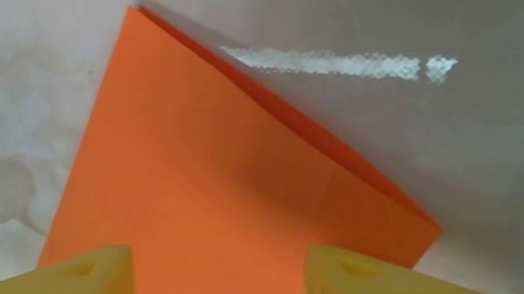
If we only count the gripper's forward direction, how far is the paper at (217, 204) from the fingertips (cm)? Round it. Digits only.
3
